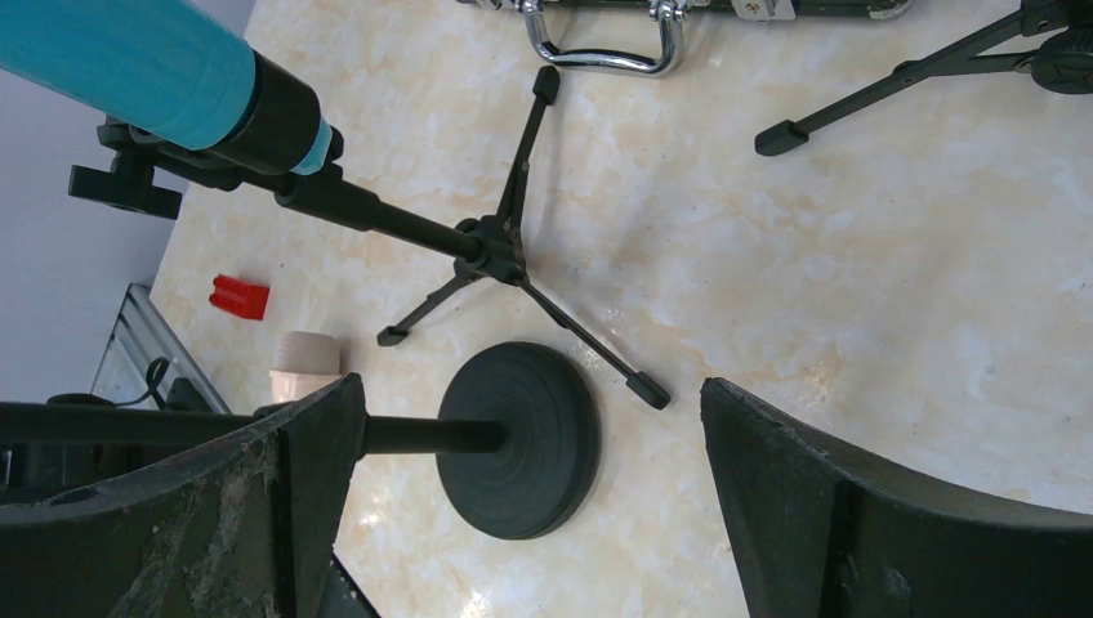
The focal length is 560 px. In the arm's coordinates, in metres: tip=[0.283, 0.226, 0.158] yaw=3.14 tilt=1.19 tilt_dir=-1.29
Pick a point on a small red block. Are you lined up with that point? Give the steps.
Small red block: at (240, 296)
Where the gripper would land if lowered straight down: (706, 414)
Error right in the picture ≈ -0.409 m
Error up in the picture ≈ 0.113 m
Picture right, in the arm's axes = (cos(yaw), sin(yaw)) = (cos(3.14), sin(3.14)) = (-1.000, 0.002)
Picture up, in the arm's axes = (-sin(yaw), cos(yaw)) = (-0.002, -1.000)
Move = error right * picture right + error up * picture up = -0.409 * (-1.000, 0.002) + 0.113 * (-0.002, -1.000) = (0.409, -0.114) m
Target = tip + move = (0.283, 0.226) + (0.409, -0.114) = (0.692, 0.112) m
Length of the move = sqrt(0.409^2 + (-0.114)^2) = 0.425 m
Lined up (within 0.02 m)? 0.425 >= 0.02, so no
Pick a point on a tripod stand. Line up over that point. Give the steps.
Tripod stand: at (483, 245)
Where the gripper would land if lowered straight down: (706, 414)
Error right in the picture ≈ -0.101 m
Error up in the picture ≈ 0.091 m
Picture right, in the arm's axes = (cos(yaw), sin(yaw)) = (cos(3.14), sin(3.14)) = (-1.000, 0.002)
Picture up, in the arm's axes = (-sin(yaw), cos(yaw)) = (-0.002, -1.000)
Move = error right * picture right + error up * picture up = -0.101 * (-1.000, 0.002) + 0.091 * (-0.002, -1.000) = (0.101, -0.091) m
Target = tip + move = (0.283, 0.226) + (0.101, -0.091) = (0.384, 0.135) m
Length of the move = sqrt(0.101^2 + (-0.091)^2) = 0.136 m
Lined up already (within 0.02 m)? 0.136 >= 0.02, so no
